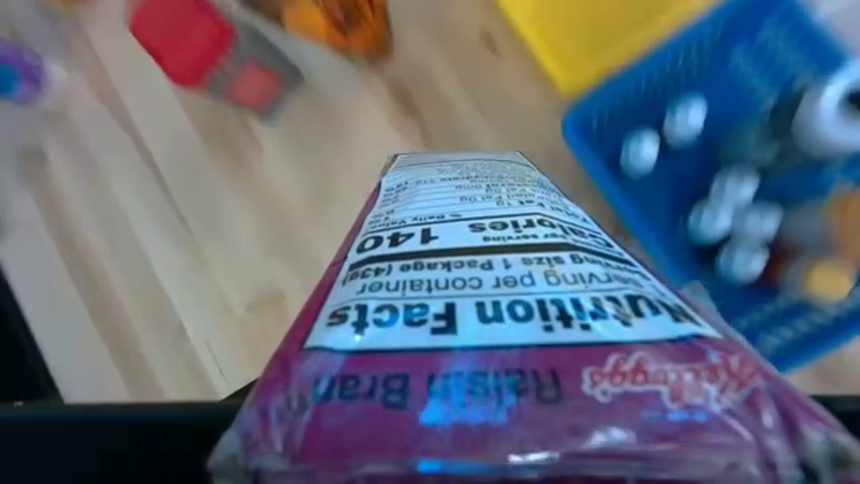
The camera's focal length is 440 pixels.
The camera sees the small bottle located at 820,230 at a depth of 18 cm.
The white cap located at 640,149 has a depth from the camera of 22 cm.
